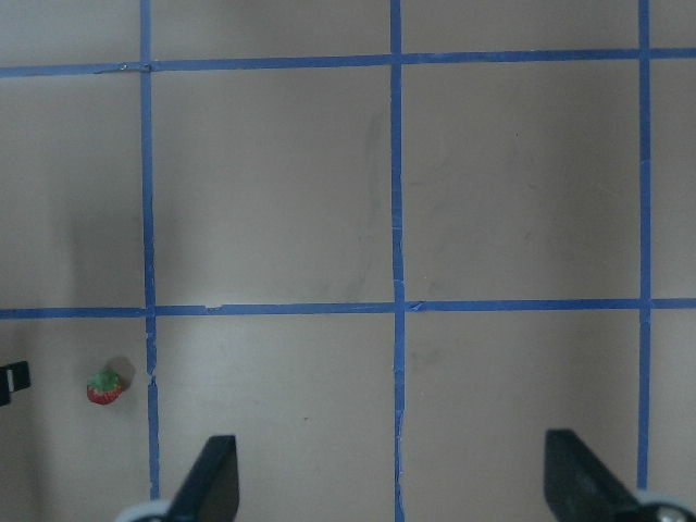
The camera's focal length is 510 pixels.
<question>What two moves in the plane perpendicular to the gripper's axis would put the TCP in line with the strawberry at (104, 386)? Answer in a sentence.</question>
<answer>Move the gripper 24.3 centimetres to the left and 9.0 centimetres down.</answer>
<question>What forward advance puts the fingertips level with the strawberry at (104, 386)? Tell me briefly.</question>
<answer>I'd say 29.9 centimetres.</answer>
